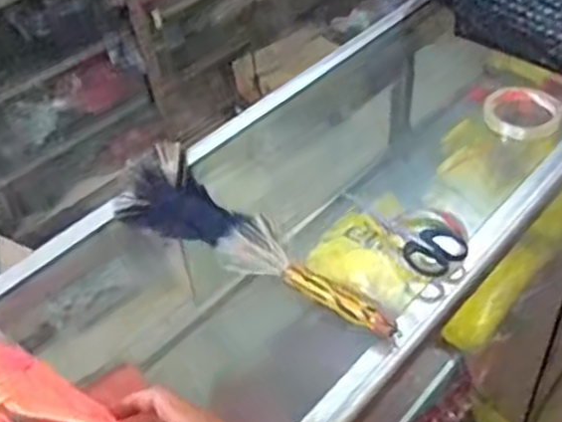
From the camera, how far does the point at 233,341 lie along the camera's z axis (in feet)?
4.039

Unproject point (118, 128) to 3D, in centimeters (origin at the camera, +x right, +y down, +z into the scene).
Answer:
(-48.8, -24.7, 220.5)

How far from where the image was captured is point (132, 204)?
750 millimetres

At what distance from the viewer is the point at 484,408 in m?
1.469

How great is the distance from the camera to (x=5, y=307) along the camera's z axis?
74.56 inches

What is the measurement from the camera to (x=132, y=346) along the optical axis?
1.973m

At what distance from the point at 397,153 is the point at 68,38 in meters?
1.148

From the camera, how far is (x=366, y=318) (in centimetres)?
63.4

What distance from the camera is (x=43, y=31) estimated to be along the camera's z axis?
1967 mm

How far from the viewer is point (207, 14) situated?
2449 millimetres

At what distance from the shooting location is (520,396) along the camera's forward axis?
1469 millimetres

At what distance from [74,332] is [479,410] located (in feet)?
3.586

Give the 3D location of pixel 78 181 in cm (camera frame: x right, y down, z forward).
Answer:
(-60.8, -8.7, 219.3)

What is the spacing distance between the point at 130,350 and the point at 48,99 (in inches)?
29.13

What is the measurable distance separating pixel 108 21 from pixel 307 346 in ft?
4.101

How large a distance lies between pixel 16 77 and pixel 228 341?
3.679ft

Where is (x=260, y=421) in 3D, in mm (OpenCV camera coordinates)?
(-35, 363, 1220)

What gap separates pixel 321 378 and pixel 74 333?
3.217 ft
